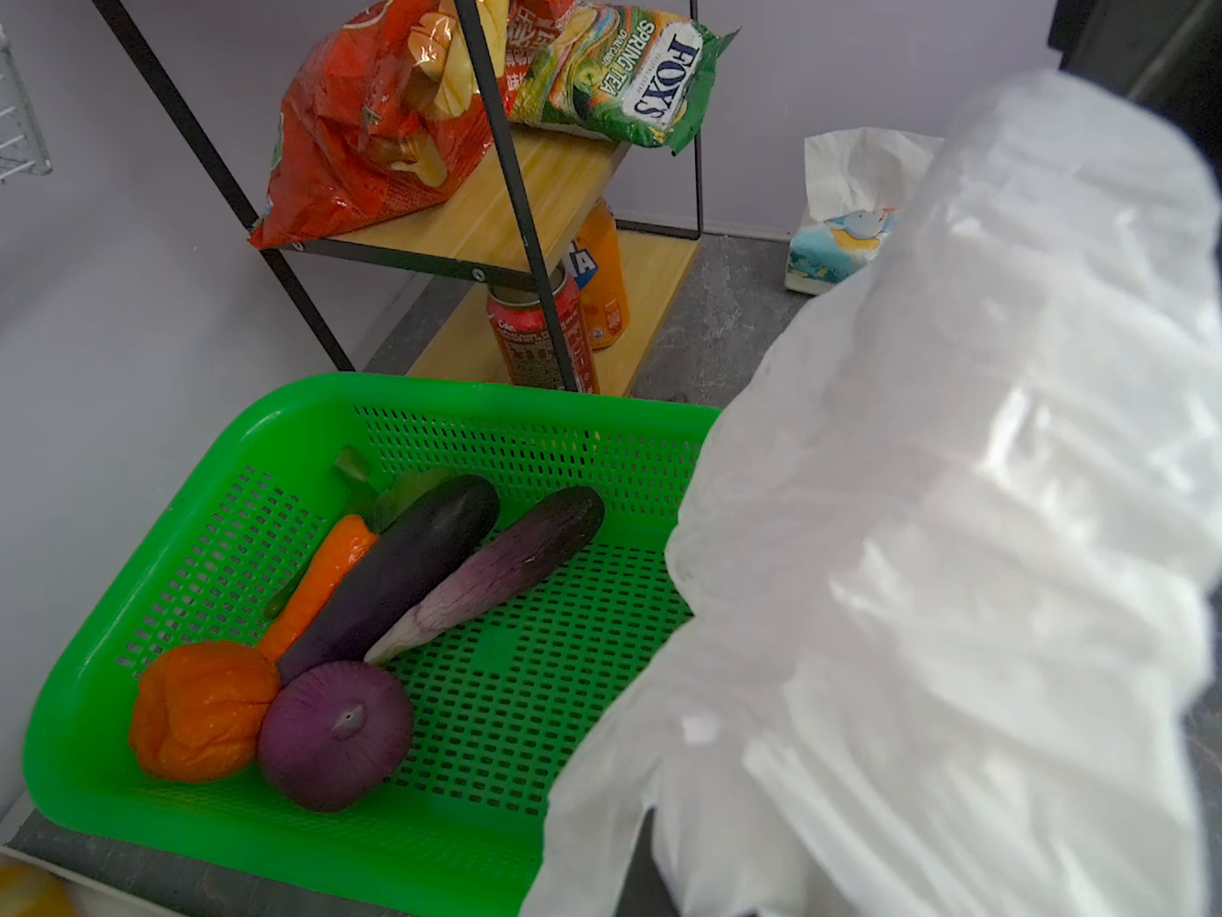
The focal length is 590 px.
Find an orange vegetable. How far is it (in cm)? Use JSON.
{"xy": [209, 687], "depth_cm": 30.7}
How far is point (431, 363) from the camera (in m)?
0.526
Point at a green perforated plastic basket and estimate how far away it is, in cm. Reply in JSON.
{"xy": [514, 683], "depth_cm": 37.6}
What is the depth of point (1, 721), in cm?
37.2
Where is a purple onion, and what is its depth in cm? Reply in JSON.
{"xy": [338, 720], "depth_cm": 31.3}
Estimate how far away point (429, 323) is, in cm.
58.3
